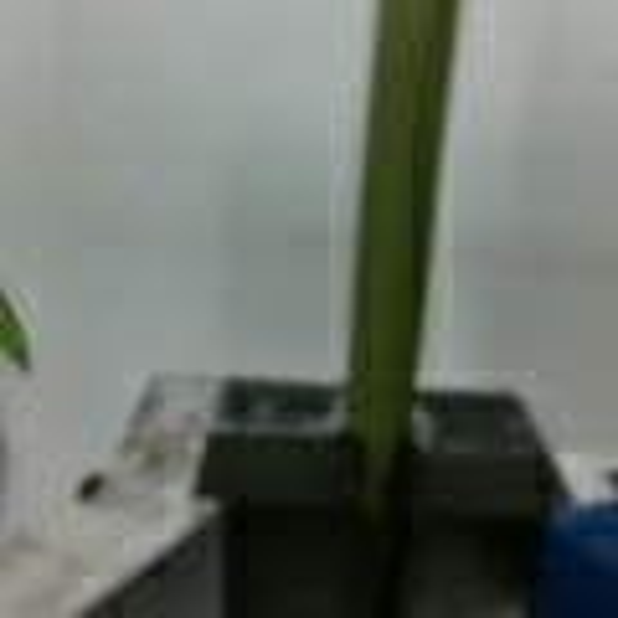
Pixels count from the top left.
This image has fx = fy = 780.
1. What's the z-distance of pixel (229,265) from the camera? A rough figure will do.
0.26 meters.
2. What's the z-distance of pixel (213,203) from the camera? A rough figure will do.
0.25 meters.
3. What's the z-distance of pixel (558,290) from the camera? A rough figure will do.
0.26 meters.
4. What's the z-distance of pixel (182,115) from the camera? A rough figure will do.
0.24 meters.
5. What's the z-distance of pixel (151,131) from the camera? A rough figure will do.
0.24 meters.
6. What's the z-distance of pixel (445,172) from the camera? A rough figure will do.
0.25 meters.
